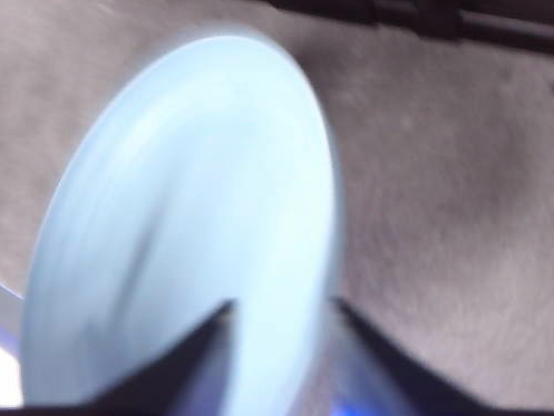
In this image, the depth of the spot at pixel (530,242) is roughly 26.2 centimeters.
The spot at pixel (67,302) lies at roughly 28.0 centimeters from the camera.
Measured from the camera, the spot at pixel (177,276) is 26.9 centimeters away.
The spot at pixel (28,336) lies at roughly 27.3 centimeters from the camera.
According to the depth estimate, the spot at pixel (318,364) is 30.7 centimeters from the camera.
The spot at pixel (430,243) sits 28.4 centimeters from the camera.
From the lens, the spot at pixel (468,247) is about 27.5 centimeters away.
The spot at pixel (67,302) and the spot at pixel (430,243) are 20.6 centimeters apart.
